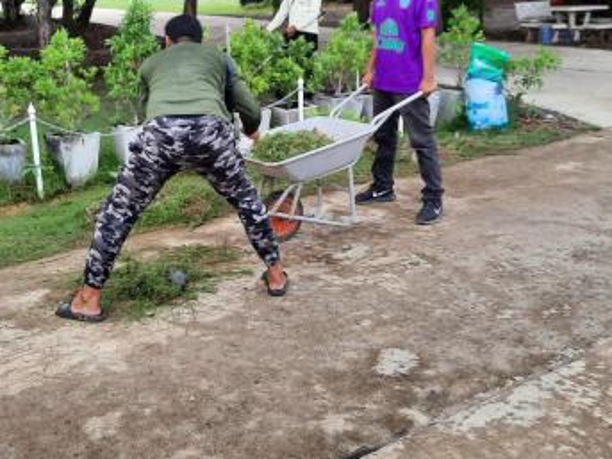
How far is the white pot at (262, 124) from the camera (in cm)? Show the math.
Endpoints: (235, 125), (271, 119)
Real size ≈ 30.5 cm
Size in pixels = √((271 − 235)² + (125 − 119)²) = 36 px
Focal length ≈ 890 px
Depth = focal length × real size / size in pixels = 890 × 30.5 / 36 = 754.0 cm
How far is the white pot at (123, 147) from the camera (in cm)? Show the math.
Endpoints: (137, 125), (119, 164)
Real size ≈ 33.9 cm
Size in pixels = √((137 − 119)² + (164 − 125)²) = 43 px
Depth = focal length × real size / size in pixels = 890 × 33.9 / 43 = 701.7 cm
